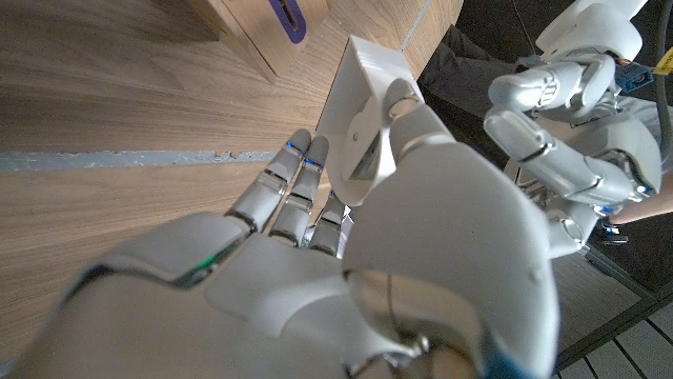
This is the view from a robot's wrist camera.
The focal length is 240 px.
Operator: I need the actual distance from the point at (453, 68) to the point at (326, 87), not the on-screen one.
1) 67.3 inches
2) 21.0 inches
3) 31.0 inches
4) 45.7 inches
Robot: 4
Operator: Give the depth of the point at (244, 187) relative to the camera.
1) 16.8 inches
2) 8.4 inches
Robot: 1
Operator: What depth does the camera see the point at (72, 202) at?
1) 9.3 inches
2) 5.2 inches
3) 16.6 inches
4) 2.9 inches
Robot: 1
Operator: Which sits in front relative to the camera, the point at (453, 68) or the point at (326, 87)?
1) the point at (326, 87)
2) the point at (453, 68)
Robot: 1
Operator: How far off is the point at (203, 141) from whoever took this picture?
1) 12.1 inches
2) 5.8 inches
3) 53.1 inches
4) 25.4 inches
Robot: 1
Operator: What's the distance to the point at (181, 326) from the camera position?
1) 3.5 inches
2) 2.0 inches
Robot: 2
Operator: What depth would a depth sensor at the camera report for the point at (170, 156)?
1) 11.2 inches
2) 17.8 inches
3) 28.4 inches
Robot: 1
